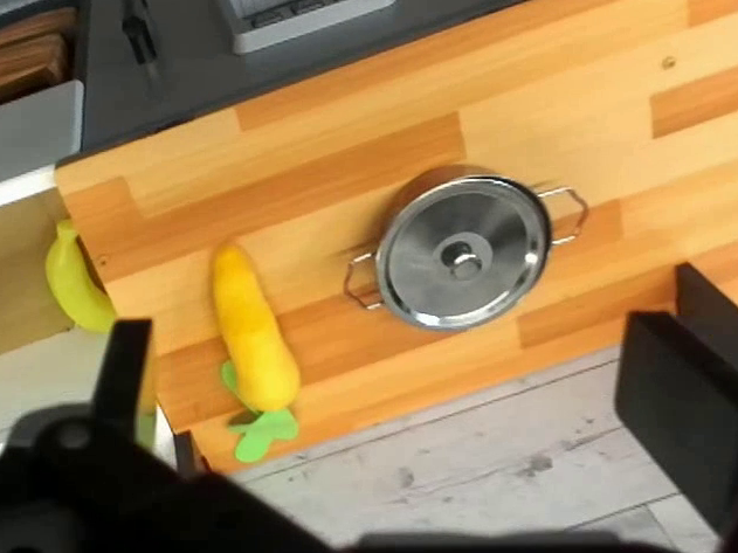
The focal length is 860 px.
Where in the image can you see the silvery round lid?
(464, 251)

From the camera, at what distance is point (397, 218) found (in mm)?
475

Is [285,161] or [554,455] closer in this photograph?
[285,161]

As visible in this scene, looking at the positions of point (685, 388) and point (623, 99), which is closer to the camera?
point (685, 388)

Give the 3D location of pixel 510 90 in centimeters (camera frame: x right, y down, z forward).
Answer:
(7.6, -10.3, 48.5)

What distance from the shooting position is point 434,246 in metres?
0.490

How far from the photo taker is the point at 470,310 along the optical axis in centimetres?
51.3

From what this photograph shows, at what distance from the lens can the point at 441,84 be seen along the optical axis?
0.474 metres

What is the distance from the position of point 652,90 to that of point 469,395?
0.221 metres

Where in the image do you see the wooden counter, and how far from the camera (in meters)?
[572, 81], 0.491 meters

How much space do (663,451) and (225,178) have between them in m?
0.354

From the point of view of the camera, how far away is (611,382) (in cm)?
57.6

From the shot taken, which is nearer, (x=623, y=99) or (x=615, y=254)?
(x=623, y=99)

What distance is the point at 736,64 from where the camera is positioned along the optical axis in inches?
20.07

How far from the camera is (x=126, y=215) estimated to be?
0.467m

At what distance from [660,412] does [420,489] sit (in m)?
0.401

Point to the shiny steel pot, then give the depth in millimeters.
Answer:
(420, 188), 482 millimeters

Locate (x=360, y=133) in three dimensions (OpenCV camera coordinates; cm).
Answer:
(-0.5, -7.9, 47.6)

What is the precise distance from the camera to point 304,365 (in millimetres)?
546

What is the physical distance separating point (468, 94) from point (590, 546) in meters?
0.405

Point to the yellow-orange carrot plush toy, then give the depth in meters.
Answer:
(253, 332), 0.486 meters
